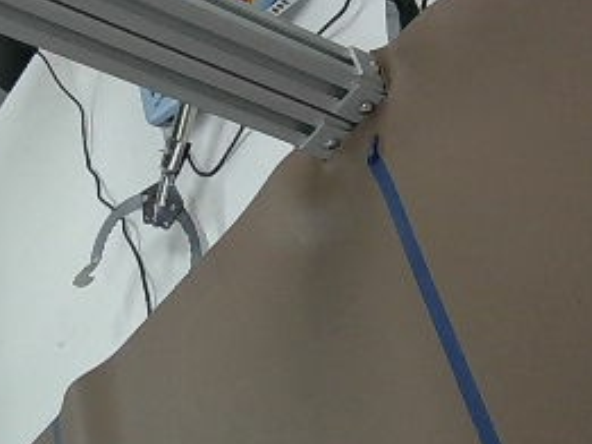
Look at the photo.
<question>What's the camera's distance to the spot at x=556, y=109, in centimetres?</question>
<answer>Looks like 53.1 centimetres.</answer>
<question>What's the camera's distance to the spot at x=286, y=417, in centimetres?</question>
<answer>Looks like 63.2 centimetres.</answer>
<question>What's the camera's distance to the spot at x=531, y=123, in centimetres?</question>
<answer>Looks like 54.1 centimetres.</answer>
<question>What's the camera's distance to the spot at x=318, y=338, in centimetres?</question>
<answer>Looks like 62.8 centimetres.</answer>
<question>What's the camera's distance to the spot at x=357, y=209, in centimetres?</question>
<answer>Looks like 62.9 centimetres.</answer>
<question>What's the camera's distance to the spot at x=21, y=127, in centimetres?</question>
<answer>Looks like 139.7 centimetres.</answer>
